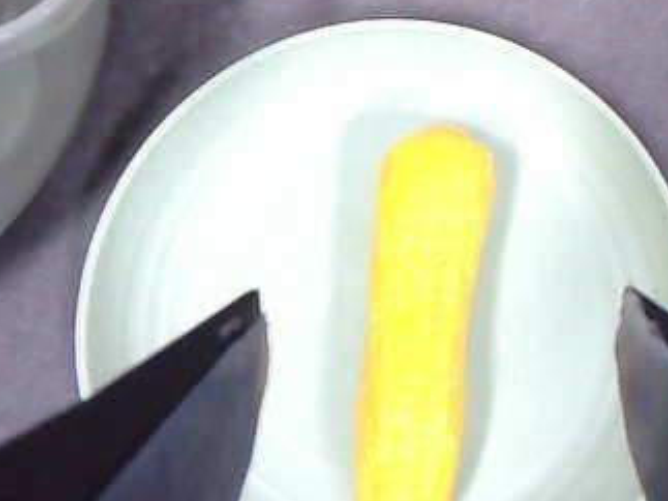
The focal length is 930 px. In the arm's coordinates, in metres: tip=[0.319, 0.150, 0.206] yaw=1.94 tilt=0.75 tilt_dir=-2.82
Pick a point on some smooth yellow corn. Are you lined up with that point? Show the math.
Smooth yellow corn: pixel (437, 179)
Going straight down, the gripper lands at: (412, 414)
Error right in the image: about 0.005 m
Error up in the image: about 0.072 m
Image right, in the arm's axes = (cos(yaw), sin(yaw)) = (cos(1.94), sin(1.94)) = (-0.361, 0.933)
Image up, in the arm's axes = (-sin(yaw), cos(yaw)) = (-0.933, -0.361)
Move = error right * image right + error up * image up = 0.005 * (-0.361, 0.933) + 0.072 * (-0.933, -0.361) = (-0.069, -0.021) m
Target = tip + move = (0.319, 0.150) + (-0.069, -0.021) = (0.250, 0.129) m
Length of the move = sqrt((-0.069)^2 + (-0.021)^2) = 0.072 m
Lined up (within 0.02 m)? 0.072 >= 0.02, so no
